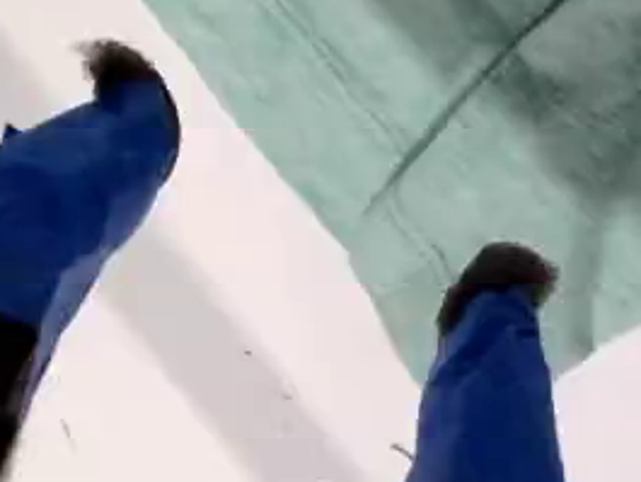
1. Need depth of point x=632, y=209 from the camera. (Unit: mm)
201 mm
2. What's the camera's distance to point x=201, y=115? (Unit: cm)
24.0 cm
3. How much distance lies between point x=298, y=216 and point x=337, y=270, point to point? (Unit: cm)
1.3 cm
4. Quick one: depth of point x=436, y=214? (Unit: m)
0.224 m
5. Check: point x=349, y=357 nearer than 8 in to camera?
no
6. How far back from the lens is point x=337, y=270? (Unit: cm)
24.3 cm
